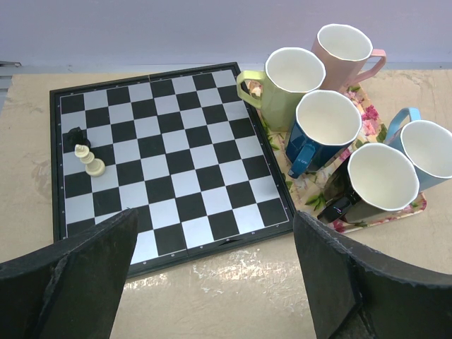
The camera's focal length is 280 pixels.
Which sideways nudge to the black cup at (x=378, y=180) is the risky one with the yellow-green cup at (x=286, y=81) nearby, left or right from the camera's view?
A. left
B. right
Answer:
A
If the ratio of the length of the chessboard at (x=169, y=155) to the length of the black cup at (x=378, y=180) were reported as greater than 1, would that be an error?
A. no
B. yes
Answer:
A
